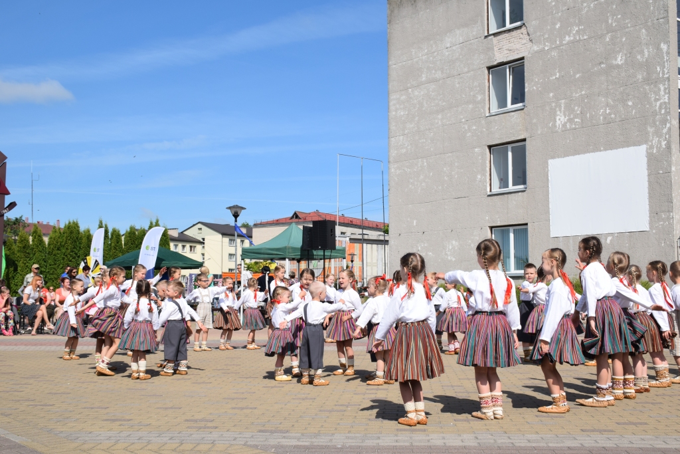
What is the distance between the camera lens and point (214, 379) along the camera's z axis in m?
10.9

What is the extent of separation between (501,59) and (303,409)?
16225 millimetres

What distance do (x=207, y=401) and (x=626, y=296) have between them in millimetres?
5395

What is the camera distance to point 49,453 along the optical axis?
573 centimetres

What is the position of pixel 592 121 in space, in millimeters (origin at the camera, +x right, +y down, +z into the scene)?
(7172, -2986, 19125)

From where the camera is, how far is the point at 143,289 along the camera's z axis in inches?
442

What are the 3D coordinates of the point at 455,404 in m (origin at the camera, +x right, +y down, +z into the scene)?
(1.43, 2.20, 8.32)

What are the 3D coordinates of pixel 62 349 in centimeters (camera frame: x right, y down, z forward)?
(-659, 292, 1598)

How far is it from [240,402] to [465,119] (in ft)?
51.4

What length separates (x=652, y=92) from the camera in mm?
17797

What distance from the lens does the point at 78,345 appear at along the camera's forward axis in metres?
17.2

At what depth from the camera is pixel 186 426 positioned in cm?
698

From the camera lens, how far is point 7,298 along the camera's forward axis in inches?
797

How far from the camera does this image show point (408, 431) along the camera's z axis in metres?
6.72

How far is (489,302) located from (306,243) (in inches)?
664

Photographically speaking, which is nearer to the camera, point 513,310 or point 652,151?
point 513,310

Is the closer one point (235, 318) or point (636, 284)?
point (636, 284)

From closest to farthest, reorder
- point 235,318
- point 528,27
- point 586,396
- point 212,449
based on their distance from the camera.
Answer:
point 212,449
point 586,396
point 235,318
point 528,27

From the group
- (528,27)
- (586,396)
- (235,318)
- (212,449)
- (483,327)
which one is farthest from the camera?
(528,27)

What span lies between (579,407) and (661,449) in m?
2.14

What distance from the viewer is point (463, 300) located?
13938 millimetres

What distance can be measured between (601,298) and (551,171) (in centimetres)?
1266

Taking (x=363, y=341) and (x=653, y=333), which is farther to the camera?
(x=363, y=341)
